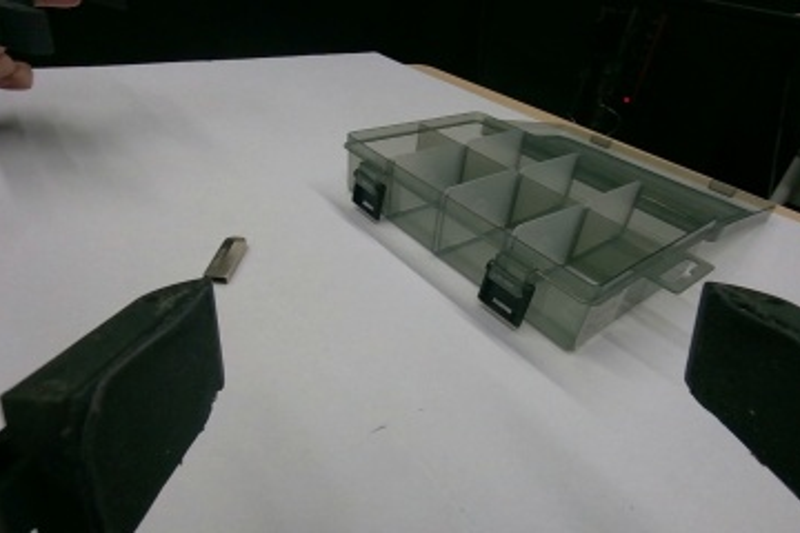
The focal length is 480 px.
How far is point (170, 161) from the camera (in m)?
0.35
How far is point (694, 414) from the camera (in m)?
0.21
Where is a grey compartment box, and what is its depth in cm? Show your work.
Location: (567, 223)
Opposite edges: (346, 148), (689, 284)
Apparent size = √((689 - 346)² + (284 - 148)²) = 369 px
Actual size ≈ 21.1 cm
Distance = focal length × actual size / apparent size = 480 × 21.1 / 369 = 27.4 cm
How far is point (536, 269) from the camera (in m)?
0.22
